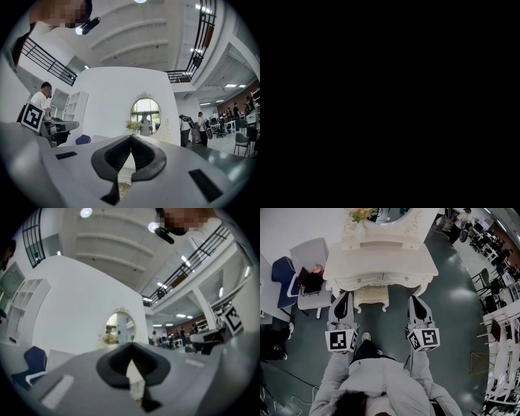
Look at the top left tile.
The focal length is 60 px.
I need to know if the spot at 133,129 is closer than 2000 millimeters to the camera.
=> Yes.
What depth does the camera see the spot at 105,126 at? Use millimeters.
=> 1021 millimeters.
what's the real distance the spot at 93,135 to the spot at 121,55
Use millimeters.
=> 5096 millimeters.
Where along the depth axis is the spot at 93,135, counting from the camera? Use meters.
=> 1.04 meters.
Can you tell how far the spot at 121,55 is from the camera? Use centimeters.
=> 383 centimeters.
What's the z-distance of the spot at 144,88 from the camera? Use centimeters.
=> 97 centimeters.
